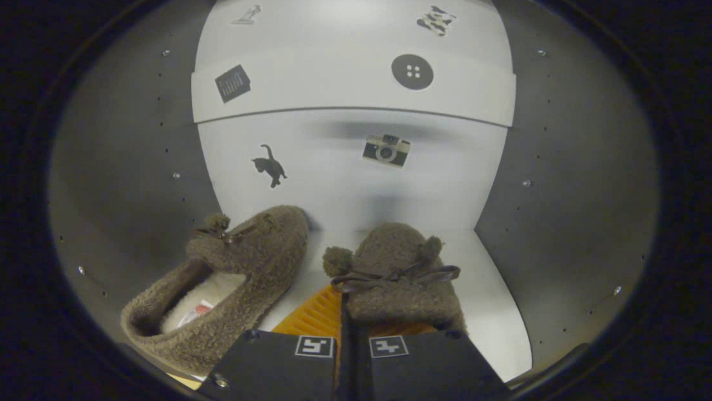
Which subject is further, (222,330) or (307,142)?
(307,142)

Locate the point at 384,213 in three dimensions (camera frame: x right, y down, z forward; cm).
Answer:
(3.3, 1.8, 24.0)

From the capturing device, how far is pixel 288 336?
0.067 meters

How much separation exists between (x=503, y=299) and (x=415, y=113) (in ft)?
0.744

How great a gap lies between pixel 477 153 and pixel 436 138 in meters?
0.053

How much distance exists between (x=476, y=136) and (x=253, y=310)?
26.6 cm

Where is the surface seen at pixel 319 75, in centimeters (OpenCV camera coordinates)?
(-3.1, -12.5, 14.6)

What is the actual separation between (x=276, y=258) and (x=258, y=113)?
15.6 cm

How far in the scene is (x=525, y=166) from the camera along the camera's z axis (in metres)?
0.148

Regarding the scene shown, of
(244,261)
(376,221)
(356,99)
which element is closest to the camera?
(244,261)

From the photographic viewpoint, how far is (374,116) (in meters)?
0.173

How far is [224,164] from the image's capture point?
0.207 metres

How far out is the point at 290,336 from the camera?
6.7 cm

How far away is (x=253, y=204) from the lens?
0.788ft

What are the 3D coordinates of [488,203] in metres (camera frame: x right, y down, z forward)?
(0.165, 0.005, 0.219)

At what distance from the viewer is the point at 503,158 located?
0.185 meters

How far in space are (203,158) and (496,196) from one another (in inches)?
14.09

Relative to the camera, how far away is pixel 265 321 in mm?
131

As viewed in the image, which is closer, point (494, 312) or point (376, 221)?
point (494, 312)

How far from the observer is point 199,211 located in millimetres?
199

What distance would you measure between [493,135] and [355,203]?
180 mm

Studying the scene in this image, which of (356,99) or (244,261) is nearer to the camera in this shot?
(244,261)

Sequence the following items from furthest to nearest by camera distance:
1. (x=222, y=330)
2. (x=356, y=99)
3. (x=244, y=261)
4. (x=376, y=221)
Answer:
(x=376, y=221) → (x=356, y=99) → (x=244, y=261) → (x=222, y=330)
